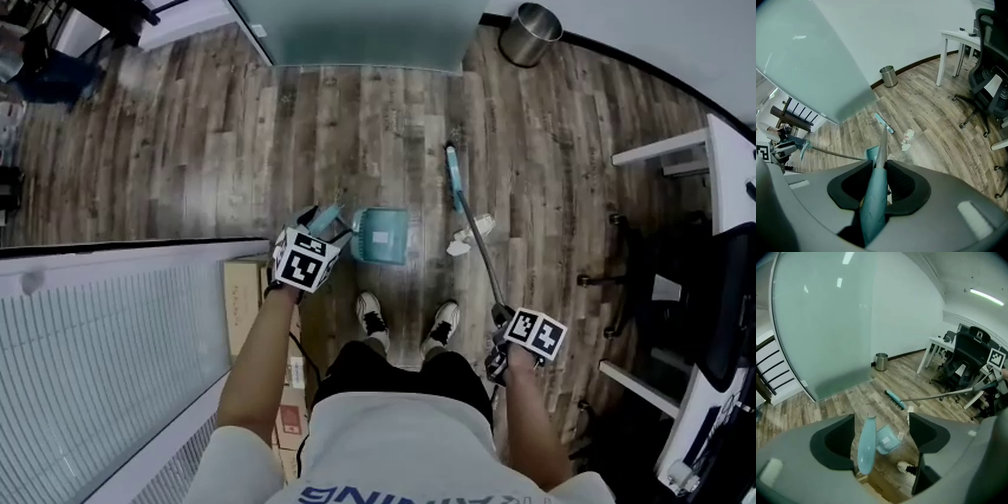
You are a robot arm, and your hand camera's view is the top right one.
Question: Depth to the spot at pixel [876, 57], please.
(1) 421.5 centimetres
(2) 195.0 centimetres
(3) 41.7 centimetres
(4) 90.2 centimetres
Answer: 4

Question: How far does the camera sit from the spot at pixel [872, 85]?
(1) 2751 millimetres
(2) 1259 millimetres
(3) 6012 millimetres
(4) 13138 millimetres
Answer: 2

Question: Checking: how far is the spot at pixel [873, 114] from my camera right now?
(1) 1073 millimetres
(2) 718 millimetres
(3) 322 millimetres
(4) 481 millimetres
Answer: 1

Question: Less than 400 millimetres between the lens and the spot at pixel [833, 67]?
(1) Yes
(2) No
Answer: 2

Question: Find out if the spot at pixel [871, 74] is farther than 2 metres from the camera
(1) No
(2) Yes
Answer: 1

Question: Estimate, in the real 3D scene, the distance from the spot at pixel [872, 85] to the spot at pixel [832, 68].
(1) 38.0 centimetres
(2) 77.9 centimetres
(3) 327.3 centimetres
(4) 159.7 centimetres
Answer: 2

